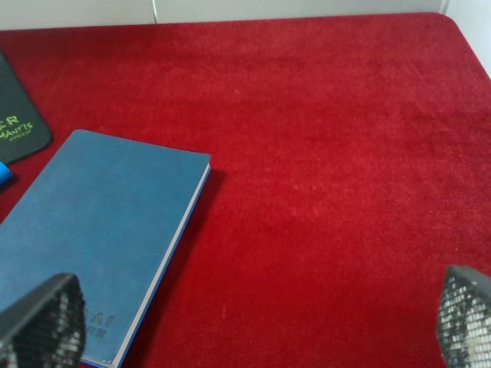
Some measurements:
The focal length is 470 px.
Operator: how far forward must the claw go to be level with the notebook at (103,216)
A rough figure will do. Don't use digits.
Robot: twenty-eight centimetres
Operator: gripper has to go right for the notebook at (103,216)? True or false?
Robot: false
